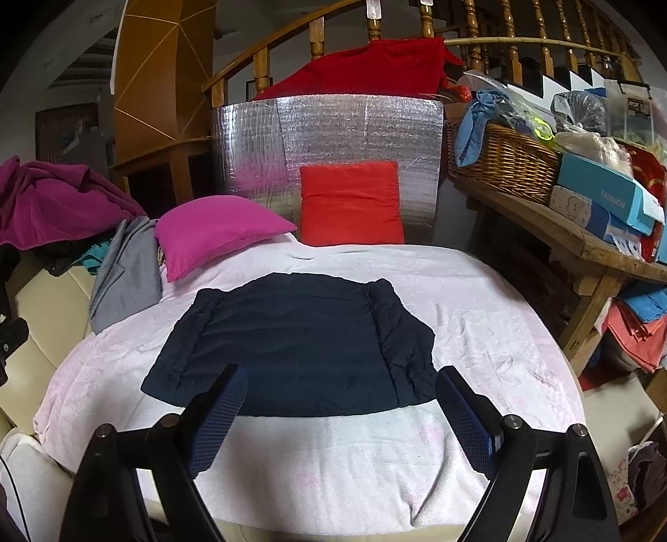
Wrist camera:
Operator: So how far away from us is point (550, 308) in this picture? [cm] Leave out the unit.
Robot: 69
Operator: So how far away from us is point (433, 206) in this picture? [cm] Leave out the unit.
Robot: 112
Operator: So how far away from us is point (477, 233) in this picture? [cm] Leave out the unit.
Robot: 115
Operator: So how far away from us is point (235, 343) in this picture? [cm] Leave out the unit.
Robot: 41
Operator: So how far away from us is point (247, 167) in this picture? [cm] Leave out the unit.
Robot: 108
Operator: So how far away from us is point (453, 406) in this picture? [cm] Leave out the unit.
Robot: 9
